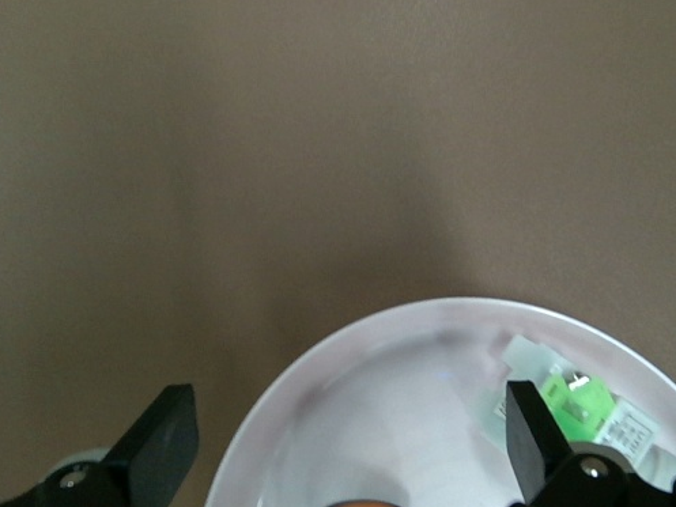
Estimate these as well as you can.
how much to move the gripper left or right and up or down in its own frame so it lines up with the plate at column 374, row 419 Right: 7 mm / down: 24 mm.
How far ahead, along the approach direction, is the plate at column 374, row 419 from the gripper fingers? Approximately 26 mm.
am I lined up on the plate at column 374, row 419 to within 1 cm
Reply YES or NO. NO
